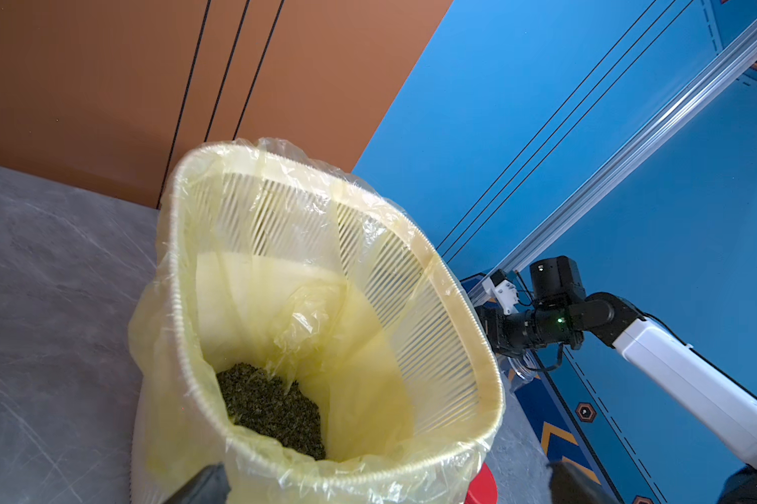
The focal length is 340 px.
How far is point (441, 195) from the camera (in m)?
0.75
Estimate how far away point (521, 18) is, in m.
0.53
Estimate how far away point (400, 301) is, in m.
0.37
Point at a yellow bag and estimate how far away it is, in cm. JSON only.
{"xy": [303, 282], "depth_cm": 38.4}
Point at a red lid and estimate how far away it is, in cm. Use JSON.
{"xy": [483, 491], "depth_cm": 41.5}
